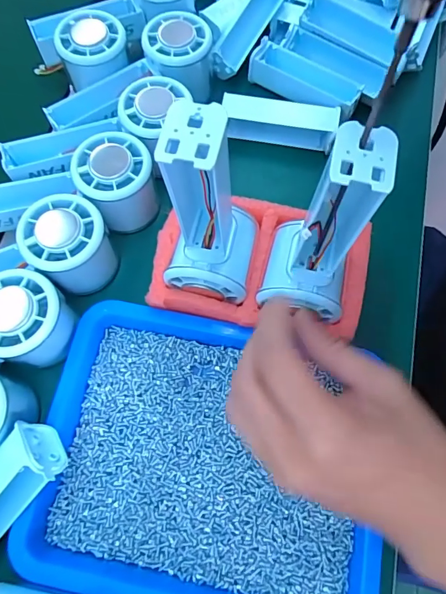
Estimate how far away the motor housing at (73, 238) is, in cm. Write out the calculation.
Edges: (16, 244), (112, 245)
True size ≈ 7.0 cm
Size in pixels = sqrt((112 - 16)^2 + (245 - 244)^2) = 96 px
Focal length ≈ 400 px
Distance from the camera = focal length * true size / size in pixels = 400 * 7.0 / 96 = 29.2 cm
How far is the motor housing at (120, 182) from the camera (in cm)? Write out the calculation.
Edges: (118, 131), (118, 233)
True size ≈ 7.8 cm
Size in pixels = 233 - 131 = 102 px
Distance from the camera = focal length * true size / size in pixels = 400 * 7.8 / 102 = 30.6 cm
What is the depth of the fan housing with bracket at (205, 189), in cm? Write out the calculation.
Edges: (198, 104), (213, 295)
True size ≈ 10.7 cm
Size in pixels = sqrt((213 - 198)^2 + (295 - 104)^2) = 192 px
Distance from the camera = focal length * true size / size in pixels = 400 * 10.7 / 192 = 22.3 cm
